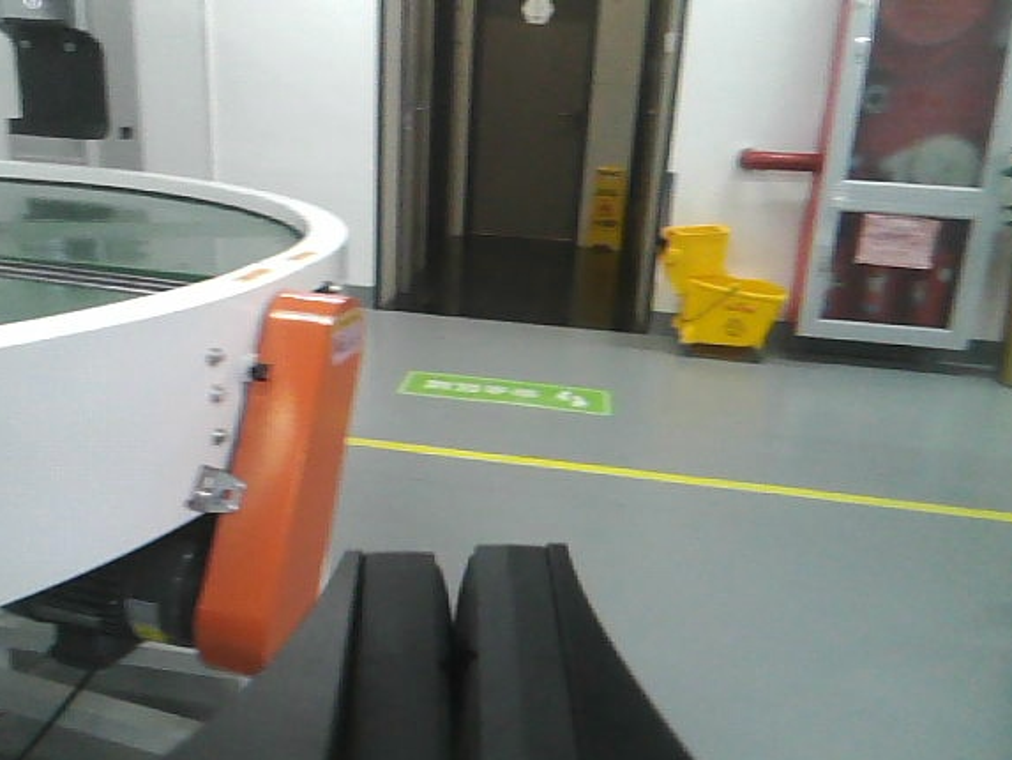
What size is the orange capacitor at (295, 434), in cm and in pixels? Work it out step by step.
True size ≈ 40.6 cm
Opposite edges: (241, 670), (328, 296)
Size in pixels = √((328 - 241)² + (670 - 296)²) = 384 px
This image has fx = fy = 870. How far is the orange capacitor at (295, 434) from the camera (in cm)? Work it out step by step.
Depth = focal length · true size / size in pixels = 870 · 40.6 / 384 = 92.0 cm
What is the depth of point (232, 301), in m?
0.915
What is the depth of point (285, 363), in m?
0.954
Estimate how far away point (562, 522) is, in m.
2.205
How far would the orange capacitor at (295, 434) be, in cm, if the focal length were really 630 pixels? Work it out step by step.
Depth = focal length · true size / size in pixels = 630 · 40.6 / 384 = 66.6 cm
